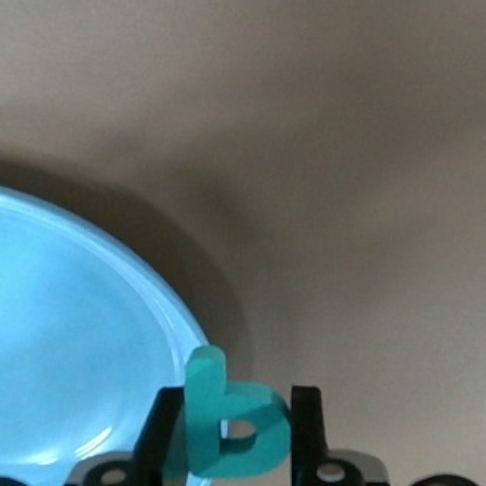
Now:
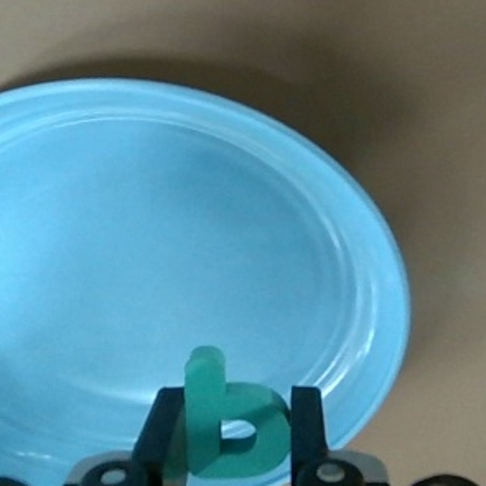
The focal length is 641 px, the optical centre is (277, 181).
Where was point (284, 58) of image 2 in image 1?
[54, 181]
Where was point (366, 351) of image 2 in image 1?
hidden
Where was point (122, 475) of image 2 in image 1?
on the gripper
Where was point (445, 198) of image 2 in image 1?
[226, 316]
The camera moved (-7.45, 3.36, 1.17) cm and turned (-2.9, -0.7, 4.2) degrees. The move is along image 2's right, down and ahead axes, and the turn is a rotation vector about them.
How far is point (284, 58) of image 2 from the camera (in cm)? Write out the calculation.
Match in image 1: (54, 181)
Lens distortion: small
Without the rotation = (54, 181) rotated by (2.9, 0.7, -4.2) degrees = (62, 165)
Shift in x = 62 - 284 = -222 px
Pixels from centre = 62 - 277 = -215 px
Depth = (focal length · move right - pixels from centre · move ahead) / shift = (641 · (-7.45) - (-215) · 1.17) / (-222) = (-4775.45 - (-251.55)) / (-222) = -4523.9 / (-222) = 20.4 cm
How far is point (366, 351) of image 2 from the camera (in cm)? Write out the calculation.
Match in image 1: hidden, so can't triangulate
Estimated depth ≈ 24.2 cm
